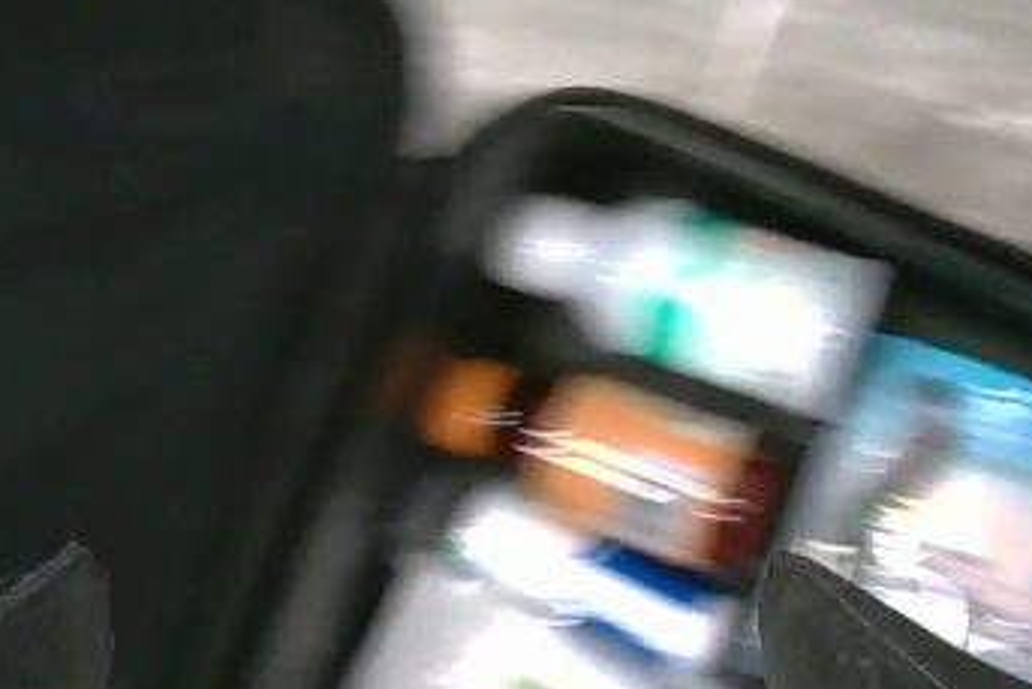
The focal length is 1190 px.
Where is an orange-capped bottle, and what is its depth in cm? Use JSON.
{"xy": [669, 479], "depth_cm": 33.2}
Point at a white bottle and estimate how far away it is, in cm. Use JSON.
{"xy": [747, 311], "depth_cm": 32.9}
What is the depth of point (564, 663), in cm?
35.9
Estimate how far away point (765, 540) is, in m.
0.336
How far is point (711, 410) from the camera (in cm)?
33.8
